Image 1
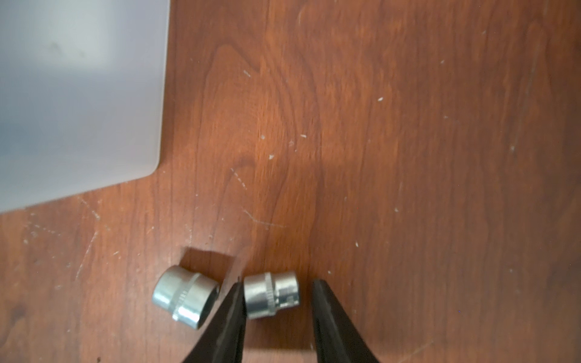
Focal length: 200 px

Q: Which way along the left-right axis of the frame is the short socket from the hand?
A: left
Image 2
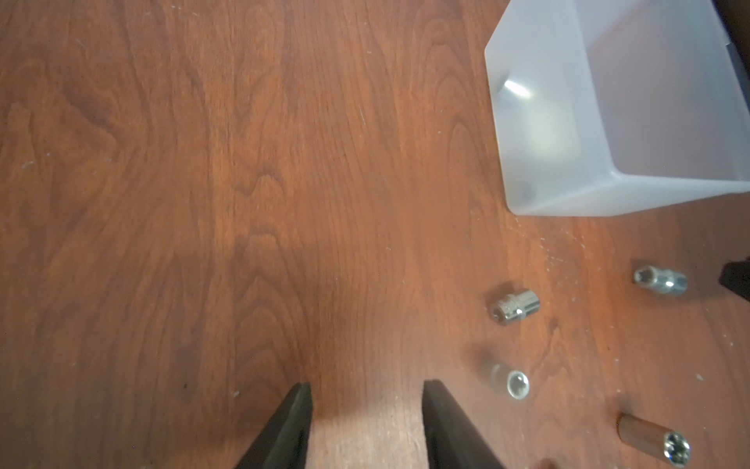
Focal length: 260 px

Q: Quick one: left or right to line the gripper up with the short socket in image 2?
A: right
